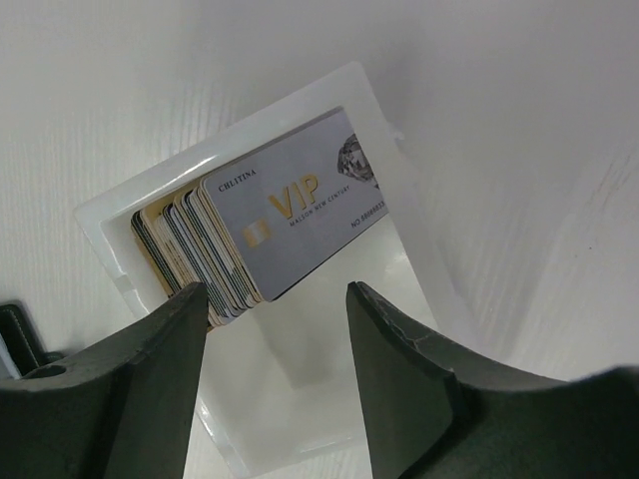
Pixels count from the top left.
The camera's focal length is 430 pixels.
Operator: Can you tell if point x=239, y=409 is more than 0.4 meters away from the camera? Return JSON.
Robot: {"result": false}
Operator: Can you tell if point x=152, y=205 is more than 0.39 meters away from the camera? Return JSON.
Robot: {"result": false}
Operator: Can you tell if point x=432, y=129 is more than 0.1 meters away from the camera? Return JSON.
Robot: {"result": true}
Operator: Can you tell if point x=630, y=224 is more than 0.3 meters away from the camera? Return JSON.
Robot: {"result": false}
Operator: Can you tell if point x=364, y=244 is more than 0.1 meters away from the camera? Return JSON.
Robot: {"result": true}
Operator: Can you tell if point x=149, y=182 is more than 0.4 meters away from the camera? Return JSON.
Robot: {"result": false}
